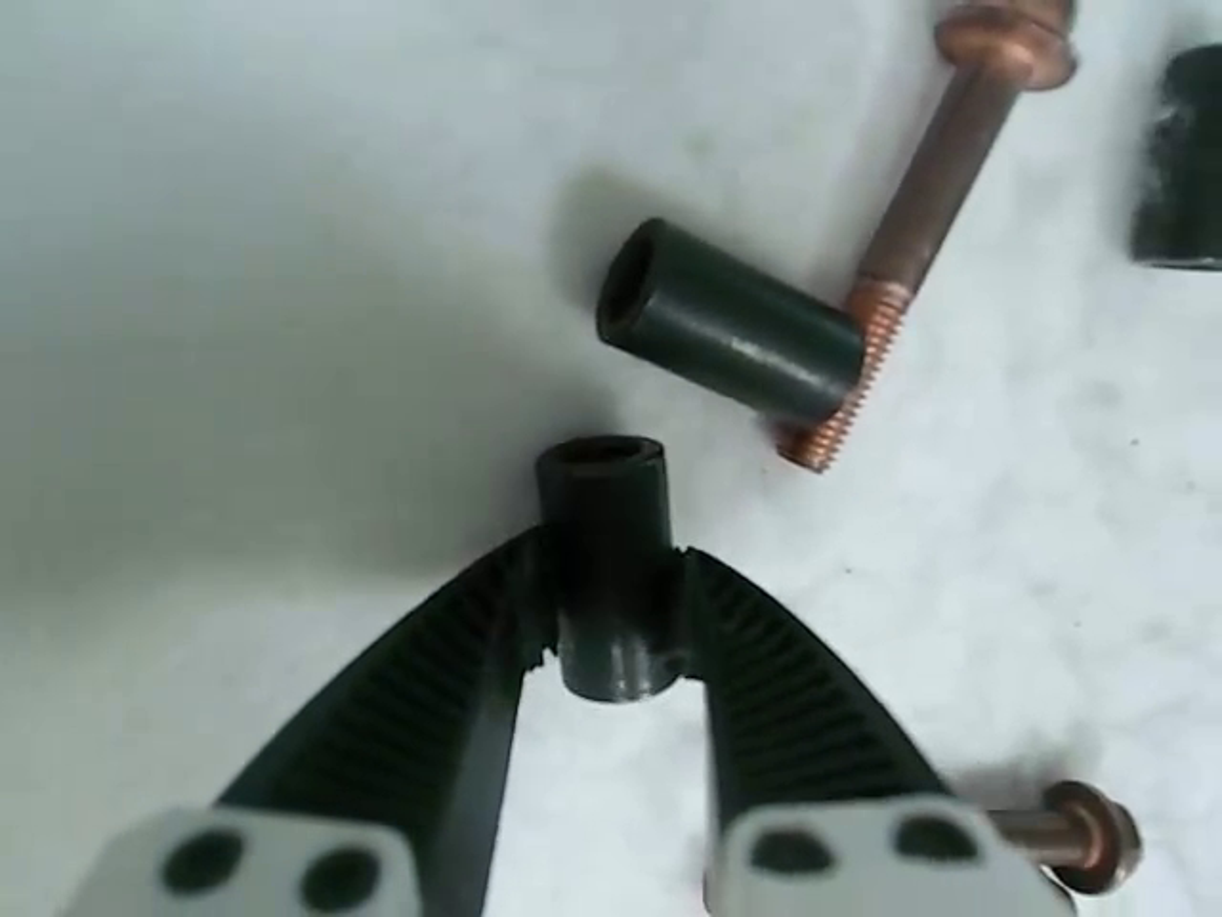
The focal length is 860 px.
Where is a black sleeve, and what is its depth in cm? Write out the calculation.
Pixel: (610, 554)
Edges: (596, 435), (629, 701)
Apparent span = √((629 − 596)² + (701 − 435)²) = 268 px
Actual span ≈ 4.0 cm
Distance = focal length × actual span / apparent span = 860 × 4.0 / 268 = 12.8 cm
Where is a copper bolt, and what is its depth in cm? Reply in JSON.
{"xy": [949, 182], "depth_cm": 13.7}
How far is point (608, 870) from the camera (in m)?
0.144
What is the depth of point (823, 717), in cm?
9.5
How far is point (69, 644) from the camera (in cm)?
11.0
